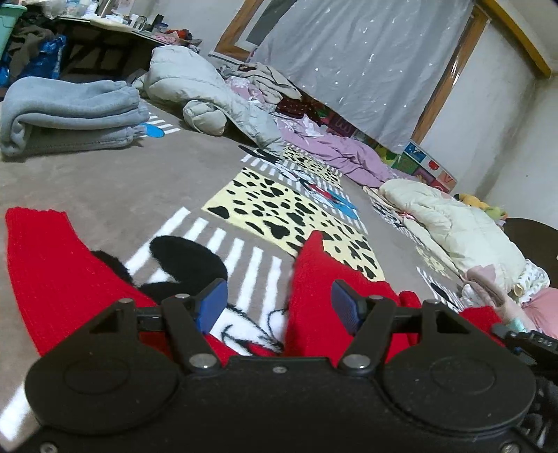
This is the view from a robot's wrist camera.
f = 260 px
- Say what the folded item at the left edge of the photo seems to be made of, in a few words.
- Soft fleece-like fabric
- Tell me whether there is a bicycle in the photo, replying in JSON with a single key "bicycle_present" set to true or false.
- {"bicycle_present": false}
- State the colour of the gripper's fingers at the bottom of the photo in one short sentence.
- The gripper's fingers are mostly black.
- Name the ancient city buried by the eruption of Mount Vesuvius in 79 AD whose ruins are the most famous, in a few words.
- Pompeii
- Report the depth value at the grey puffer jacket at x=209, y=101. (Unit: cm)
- 58.2 centimetres
